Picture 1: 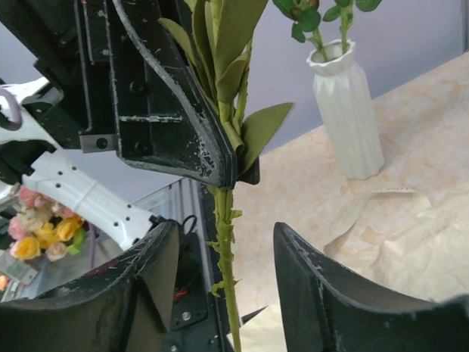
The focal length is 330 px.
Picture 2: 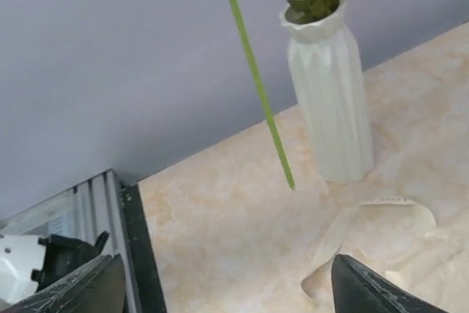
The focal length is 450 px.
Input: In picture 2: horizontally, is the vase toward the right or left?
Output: Right
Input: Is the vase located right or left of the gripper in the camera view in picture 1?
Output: Right
